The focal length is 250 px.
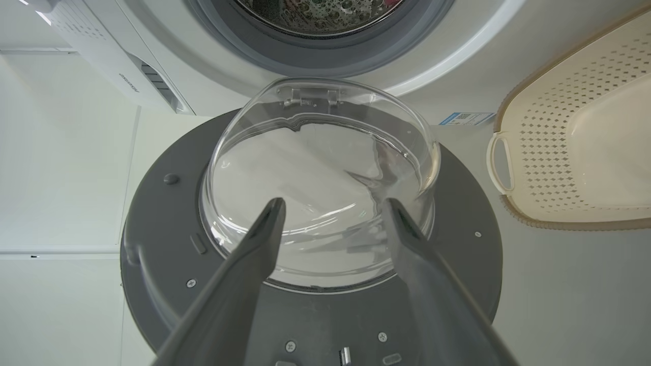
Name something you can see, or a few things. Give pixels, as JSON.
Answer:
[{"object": "basket", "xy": [560, 168]}]

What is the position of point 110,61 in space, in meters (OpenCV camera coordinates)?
(-0.310, -0.173, 0.351)

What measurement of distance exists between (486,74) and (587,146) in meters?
0.182

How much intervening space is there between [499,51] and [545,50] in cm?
5.7

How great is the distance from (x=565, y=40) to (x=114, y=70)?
2.064 ft

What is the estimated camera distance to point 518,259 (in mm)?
545

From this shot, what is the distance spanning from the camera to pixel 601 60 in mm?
306

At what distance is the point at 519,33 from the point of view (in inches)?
12.03

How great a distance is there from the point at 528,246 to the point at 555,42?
410mm

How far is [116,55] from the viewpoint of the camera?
33.5 centimetres

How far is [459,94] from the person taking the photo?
0.451 meters

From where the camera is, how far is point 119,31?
295mm

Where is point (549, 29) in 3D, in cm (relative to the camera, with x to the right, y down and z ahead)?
(27.5, -18.6, 29.2)

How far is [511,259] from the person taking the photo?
0.563m

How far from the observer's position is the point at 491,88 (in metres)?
0.423
